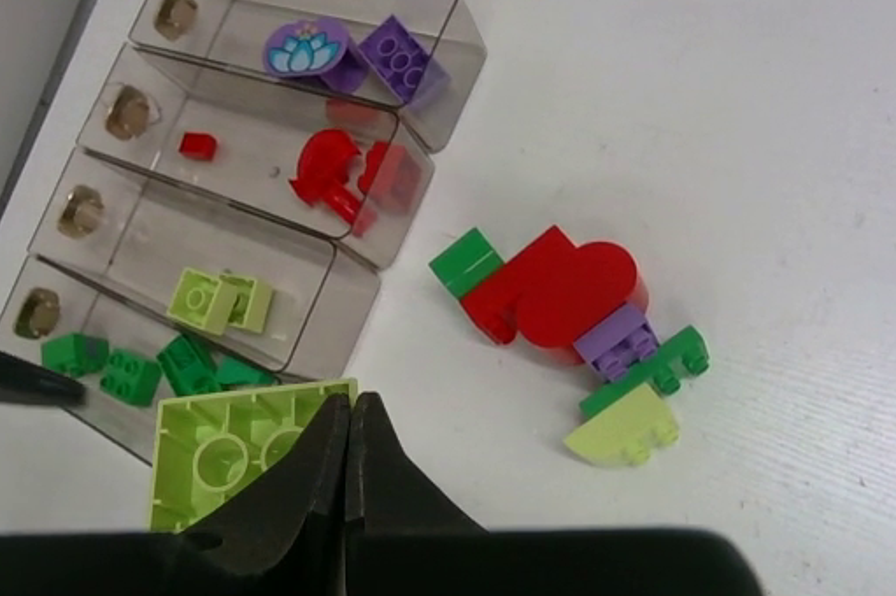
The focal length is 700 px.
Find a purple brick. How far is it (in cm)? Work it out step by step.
Location: (398, 58)
Opposite edges: (384, 80), (422, 46)
Size in the image = √((422 - 384)² + (80 - 46)²) = 51 px
Real size ≈ 3.1 cm
Depth = focal length × real size / size in the image = 700 × 3.1 / 51 = 42.5 cm
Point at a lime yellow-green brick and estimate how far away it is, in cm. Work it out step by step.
Location: (619, 435)
Opposite edges: (587, 460), (667, 406)
Size in the image = √((667 - 587)² + (460 - 406)²) = 97 px
Real size ≈ 4.3 cm
Depth = focal length × real size / size in the image = 700 × 4.3 / 97 = 31.0 cm
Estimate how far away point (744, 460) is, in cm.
32.3
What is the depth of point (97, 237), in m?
0.51
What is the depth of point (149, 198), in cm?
51.8
